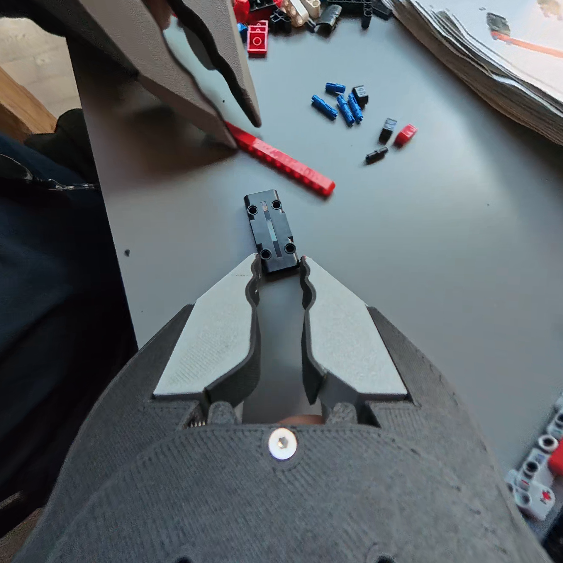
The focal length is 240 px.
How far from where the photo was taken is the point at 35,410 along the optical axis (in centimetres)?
17.8

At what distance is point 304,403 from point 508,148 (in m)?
0.235

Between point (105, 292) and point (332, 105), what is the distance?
0.251 meters

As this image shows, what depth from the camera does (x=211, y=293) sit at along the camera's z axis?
0.101 m

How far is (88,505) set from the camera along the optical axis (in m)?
0.041

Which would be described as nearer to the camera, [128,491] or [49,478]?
[128,491]

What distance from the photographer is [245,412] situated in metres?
0.134

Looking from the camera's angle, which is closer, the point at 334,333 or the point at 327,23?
the point at 334,333

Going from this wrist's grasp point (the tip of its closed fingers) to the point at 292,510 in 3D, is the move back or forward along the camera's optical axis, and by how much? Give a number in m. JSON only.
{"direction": "back", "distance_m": 0.112}

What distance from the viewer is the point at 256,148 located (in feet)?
0.556

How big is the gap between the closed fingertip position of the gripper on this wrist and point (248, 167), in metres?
0.076

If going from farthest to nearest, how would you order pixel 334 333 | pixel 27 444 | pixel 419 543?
pixel 27 444, pixel 334 333, pixel 419 543

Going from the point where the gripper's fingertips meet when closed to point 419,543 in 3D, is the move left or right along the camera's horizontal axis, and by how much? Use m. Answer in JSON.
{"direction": "right", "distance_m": 0.023}

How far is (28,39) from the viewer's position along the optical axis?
1.150 meters

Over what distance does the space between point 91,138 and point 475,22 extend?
1.039 feet

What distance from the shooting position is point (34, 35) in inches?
45.53

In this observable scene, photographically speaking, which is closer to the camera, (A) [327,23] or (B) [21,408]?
(B) [21,408]

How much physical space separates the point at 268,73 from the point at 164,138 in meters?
0.101

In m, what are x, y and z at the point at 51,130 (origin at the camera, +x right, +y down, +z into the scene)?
(-0.725, -0.477, 0.745)

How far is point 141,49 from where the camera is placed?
4.98 inches

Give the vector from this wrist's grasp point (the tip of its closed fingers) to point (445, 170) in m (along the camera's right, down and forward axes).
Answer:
(0.120, -0.067, 0.020)

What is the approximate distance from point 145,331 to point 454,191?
8.98 inches

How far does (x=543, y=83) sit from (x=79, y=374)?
1.359 ft

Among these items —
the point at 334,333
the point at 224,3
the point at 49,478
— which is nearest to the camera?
the point at 334,333

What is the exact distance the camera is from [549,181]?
17.0 centimetres

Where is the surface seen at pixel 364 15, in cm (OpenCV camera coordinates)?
(7.0, -22.4, 19.9)

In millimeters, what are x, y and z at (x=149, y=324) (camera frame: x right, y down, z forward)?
(-81, 26, 146)
